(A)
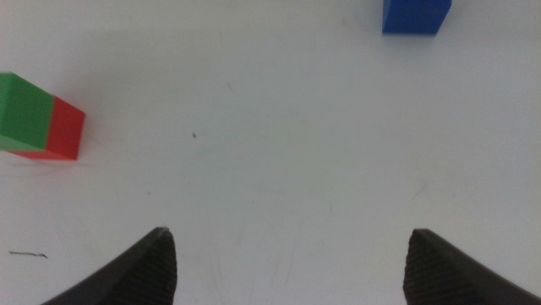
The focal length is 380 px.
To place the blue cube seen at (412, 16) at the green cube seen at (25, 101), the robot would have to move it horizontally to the left in the image.
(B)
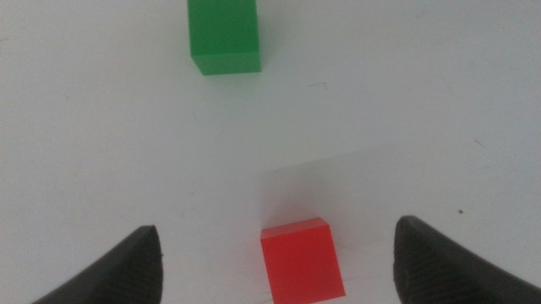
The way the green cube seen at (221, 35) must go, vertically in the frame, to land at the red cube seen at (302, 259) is down.
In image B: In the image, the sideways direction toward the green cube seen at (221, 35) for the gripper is left.
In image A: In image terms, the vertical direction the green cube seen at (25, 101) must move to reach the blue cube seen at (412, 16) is up.
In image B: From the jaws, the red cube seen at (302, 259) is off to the right as seen in the photo.
